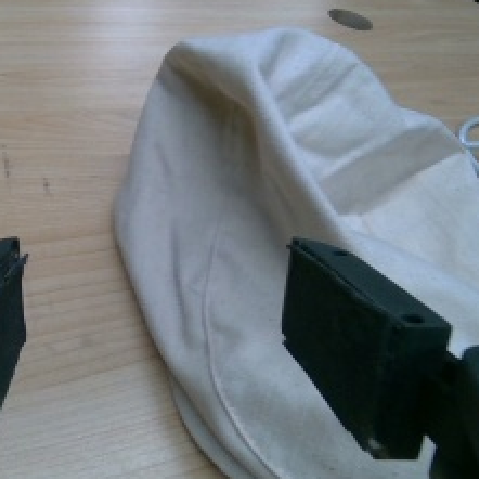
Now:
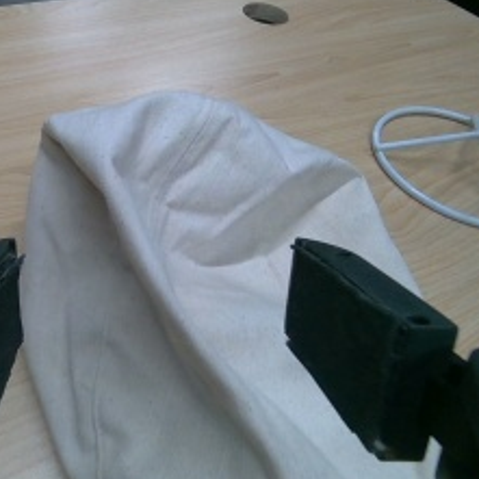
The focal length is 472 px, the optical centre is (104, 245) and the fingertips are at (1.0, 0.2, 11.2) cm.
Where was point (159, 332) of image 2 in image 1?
[274, 248]
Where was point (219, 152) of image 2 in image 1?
[340, 96]
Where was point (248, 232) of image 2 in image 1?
[346, 189]
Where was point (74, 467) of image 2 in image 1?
[180, 362]
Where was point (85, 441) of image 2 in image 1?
[193, 339]
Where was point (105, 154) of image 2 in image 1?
[252, 62]
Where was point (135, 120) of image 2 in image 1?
[275, 42]
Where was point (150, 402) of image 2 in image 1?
[264, 308]
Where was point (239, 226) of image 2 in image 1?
[345, 175]
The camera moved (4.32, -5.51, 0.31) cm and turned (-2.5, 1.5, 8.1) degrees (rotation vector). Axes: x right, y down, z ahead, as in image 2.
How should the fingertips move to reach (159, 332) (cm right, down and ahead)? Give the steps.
Match in image 1: (274, 248)
Lens distortion: small
Corrected for the turn = (274, 248) rotated by (2.5, -1.5, -8.1) degrees = (258, 205)
Shift in y = 205 - 332 = -127 px
Pixels from centre = 205 - 245 = -40 px
Depth = (focal length * move down - pixels from centre * move ahead) / shift = (472 * (-5.51) - (-40) * 0.31) / (-127) = (-2600.72 - (-12.4)) / (-127) = -2588.32 / (-127) = 20.4 cm
Right of the camera = (x - centre x) * depth / focal length = (159 - 104) * 20.4 / 472 = 2.4 cm
Down from the camera = (y - centre y) * depth / focal length = (332 - 245) * 20.4 / 472 = 3.8 cm
Offset = (right, down, depth) - fingertips = (2.4, 3.8, 20.4) - (1.0, 0.2, 11.2) = (1.4, 3.6, 9.2) cm
If I closed now, would that point be between the fingertips? no
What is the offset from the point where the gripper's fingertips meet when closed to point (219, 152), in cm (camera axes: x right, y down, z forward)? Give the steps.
Match in image 1: (340, 96)
Lens distortion: small
Corrected for the turn = (340, 96) rotated by (2.5, -1.5, -8.1) degrees = (304, 44)
Shift in y = 44 - 152 = -108 px
Pixels from centre = 44 - 245 = -201 px
Depth = (focal length * move down - pixels from centre * move ahead) / shift = (472 * (-5.51) - (-201) * 0.31) / (-108) = (-2600.72 - (-62.31)) / (-108) = -2538.41 / (-108) = 23.5 cm
Right of the camera = (x - centre x) * depth / focal length = (219 - 104) * 23.5 / 472 = 5.7 cm
Down from the camera = (y - centre y) * depth / focal length = (152 - 245) * 23.5 / 472 = -4.6 cm
Offset = (right, down, depth) - fingertips = (5.7, -4.6, 23.5) - (1.0, 0.2, 11.2) = (4.7, -4.8, 12.3) cm
If I closed now, would that point be between the fingertips? no
